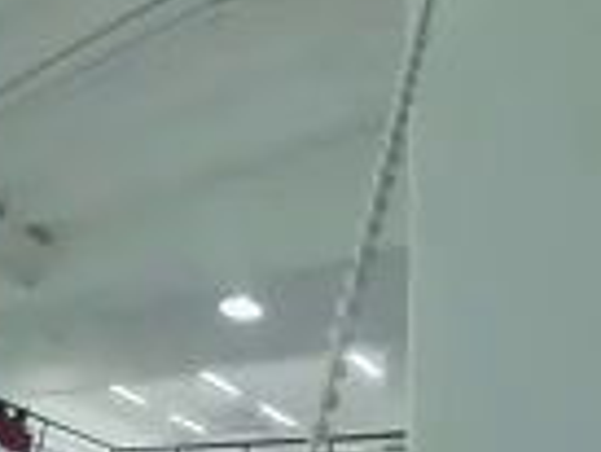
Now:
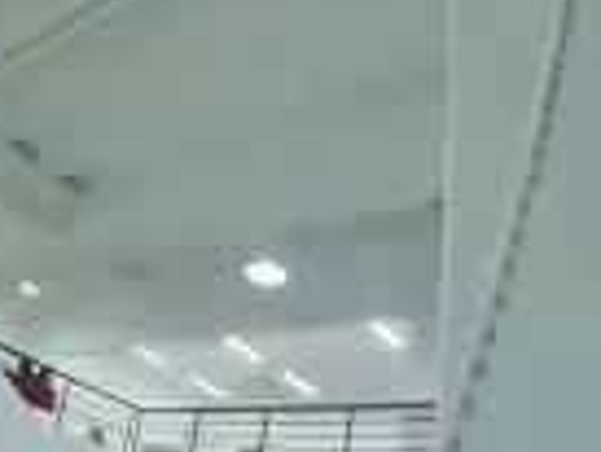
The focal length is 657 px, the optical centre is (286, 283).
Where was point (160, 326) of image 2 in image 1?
[135, 366]
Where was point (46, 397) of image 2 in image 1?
[22, 440]
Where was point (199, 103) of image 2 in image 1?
[164, 153]
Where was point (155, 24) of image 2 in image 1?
[117, 77]
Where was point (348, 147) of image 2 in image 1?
[316, 194]
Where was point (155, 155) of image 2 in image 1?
[122, 206]
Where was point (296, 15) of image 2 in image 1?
[258, 65]
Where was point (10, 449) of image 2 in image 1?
out of view
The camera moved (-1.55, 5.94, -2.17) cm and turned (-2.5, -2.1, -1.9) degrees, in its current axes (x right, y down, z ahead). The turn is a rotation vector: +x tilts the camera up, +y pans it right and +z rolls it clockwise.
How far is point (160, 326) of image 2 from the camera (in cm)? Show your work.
In image 1: (135, 366)
Lens distortion: small
With the camera's turn undone = (135, 366) rotated by (2.5, 2.1, 1.9) degrees = (159, 332)
Parallax in y = 332 − 326 = 6 px, too small to triangulate
Depth by eye ≈ 419.9 cm
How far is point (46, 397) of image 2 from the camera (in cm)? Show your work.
In image 1: (22, 440)
Lens distortion: too large to triangulate
Depth by eye ≈ 458.2 cm
